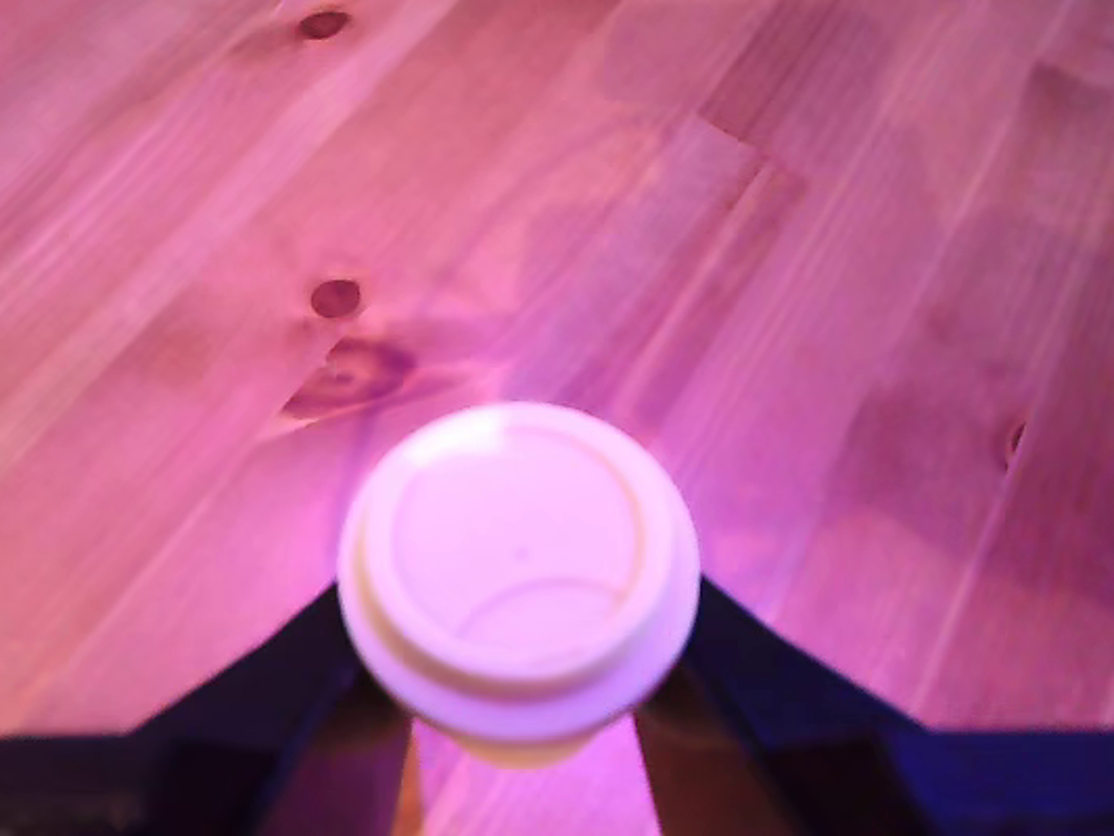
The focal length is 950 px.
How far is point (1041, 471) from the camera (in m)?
0.289
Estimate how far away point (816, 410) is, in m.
0.289
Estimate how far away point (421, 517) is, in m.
0.089
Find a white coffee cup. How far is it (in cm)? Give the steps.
Pixel: (519, 575)
Endpoints: (394, 697), (642, 449)
Size in the image = √((642 − 394)² + (697 − 449)²) = 351 px
Real size ≈ 3.2 cm
Depth = focal length × real size ÷ size in the image = 950 × 3.2 ÷ 351 = 8.7 cm
